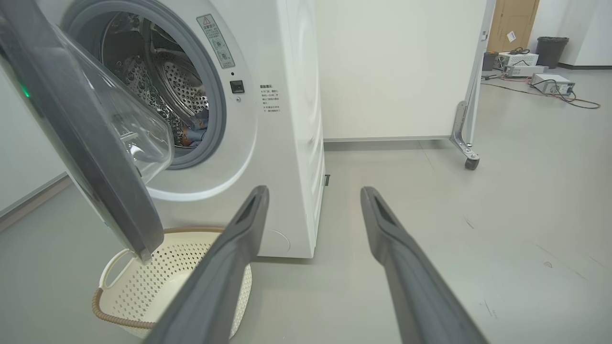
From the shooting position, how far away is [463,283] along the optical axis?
561 millimetres

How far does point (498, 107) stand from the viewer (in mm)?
1677

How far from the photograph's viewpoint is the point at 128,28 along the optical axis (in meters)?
0.595

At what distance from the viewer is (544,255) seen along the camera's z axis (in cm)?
59.9

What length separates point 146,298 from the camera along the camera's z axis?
580 mm

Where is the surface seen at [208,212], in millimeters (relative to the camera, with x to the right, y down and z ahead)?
(-234, 48, 572)

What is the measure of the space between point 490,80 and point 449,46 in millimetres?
2349

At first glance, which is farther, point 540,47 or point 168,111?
point 540,47

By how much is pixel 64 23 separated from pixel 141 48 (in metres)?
0.381

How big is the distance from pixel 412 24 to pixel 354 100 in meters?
0.351

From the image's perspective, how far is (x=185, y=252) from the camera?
2.095 feet

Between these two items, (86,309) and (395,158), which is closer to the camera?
(86,309)

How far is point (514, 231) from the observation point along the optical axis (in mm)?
683

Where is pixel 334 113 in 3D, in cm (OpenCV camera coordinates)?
(14.0, -37.4, 111.1)

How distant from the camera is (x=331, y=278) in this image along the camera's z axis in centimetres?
61.3

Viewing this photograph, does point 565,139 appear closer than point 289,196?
No

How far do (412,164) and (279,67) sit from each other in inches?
35.26

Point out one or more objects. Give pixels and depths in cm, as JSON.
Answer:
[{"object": "cream basket", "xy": [139, 286], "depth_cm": 56.7}, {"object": "white washing machine", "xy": [293, 143], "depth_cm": 43.7}]
